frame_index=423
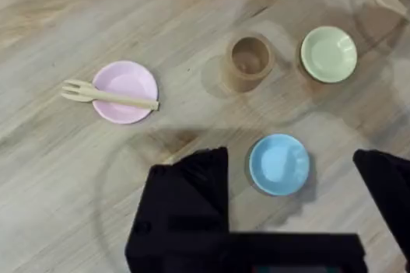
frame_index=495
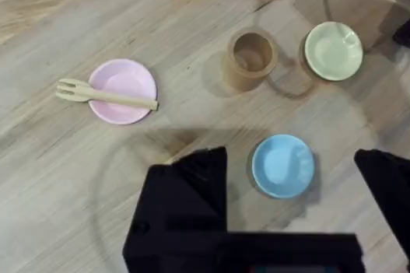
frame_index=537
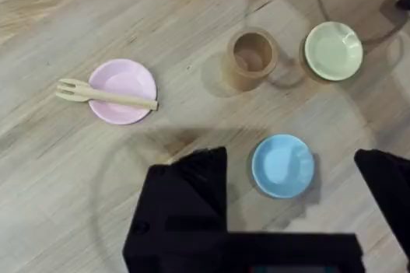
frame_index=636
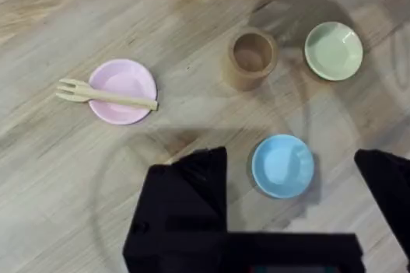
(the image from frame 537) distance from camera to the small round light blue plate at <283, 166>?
~35.8cm.
